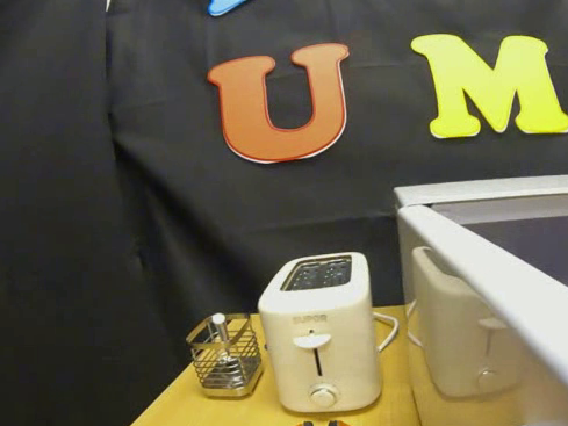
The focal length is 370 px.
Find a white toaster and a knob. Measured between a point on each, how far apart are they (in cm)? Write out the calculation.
White toaster: at (316, 295), depth ~ 37.4 cm
Knob: at (321, 397), depth ~ 38.7 cm
Difference in the image plane ~ 13.1 cm
Depth difference = 38.7 - 37.4 = 1.3 cm
Straight-line distance = sqrt(difference in the image plane**2 + depth difference**2) = sqrt(13.1**2 + 1.3**2) = 13.2 cm
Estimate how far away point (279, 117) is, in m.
0.714
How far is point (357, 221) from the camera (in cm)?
74.7
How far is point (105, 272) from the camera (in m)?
0.673
